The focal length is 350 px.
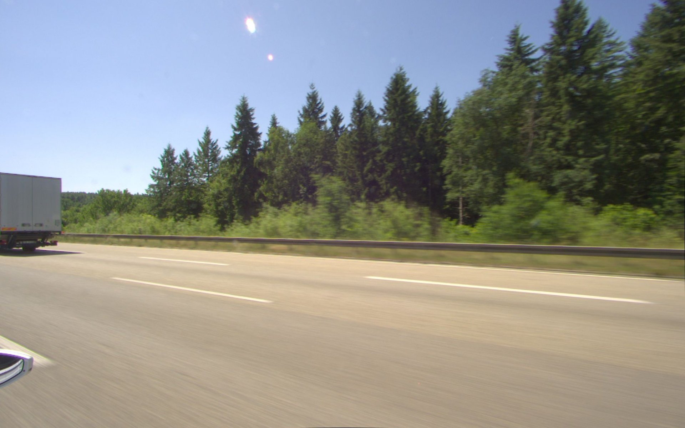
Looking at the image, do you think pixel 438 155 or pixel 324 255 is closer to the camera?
pixel 324 255

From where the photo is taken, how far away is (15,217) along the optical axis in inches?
674

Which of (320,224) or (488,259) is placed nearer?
(488,259)

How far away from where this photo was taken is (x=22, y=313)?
5.96 meters

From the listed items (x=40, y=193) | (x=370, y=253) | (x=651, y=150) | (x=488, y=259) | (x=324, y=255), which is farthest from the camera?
(x=651, y=150)

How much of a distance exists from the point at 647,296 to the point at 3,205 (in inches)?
1004

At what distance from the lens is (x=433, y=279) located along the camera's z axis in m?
9.89

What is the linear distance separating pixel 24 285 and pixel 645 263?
17.4 meters

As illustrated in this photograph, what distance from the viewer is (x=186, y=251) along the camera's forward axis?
20.4 m

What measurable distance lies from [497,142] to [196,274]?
111 feet

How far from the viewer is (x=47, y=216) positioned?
18206 millimetres

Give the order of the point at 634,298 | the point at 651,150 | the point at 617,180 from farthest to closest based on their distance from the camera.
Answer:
the point at 651,150, the point at 617,180, the point at 634,298

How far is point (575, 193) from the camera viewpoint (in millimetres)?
36196

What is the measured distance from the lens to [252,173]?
6571 centimetres

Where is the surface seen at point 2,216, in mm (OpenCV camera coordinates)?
(-16934, -192, 17438)

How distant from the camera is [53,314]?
592 centimetres

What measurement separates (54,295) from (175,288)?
2.37 meters

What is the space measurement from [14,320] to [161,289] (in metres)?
2.77

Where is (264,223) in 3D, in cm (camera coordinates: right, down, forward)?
(-552, 21, 2459)

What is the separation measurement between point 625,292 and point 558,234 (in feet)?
35.4

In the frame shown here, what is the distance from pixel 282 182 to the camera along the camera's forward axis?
211 ft

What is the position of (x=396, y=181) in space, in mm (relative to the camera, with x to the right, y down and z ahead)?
(7301, -5105, 48022)

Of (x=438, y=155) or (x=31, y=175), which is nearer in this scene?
(x=31, y=175)
